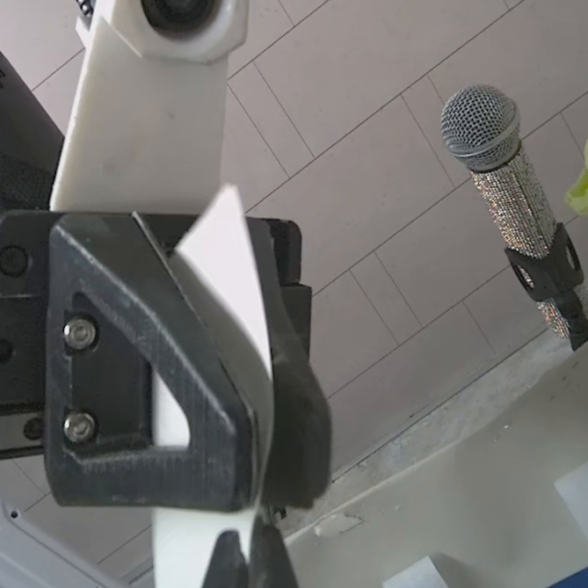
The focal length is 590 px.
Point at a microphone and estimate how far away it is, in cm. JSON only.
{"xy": [480, 112], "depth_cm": 39.2}
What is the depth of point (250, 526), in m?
0.091
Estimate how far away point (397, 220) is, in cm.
73.1
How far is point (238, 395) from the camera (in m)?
0.095
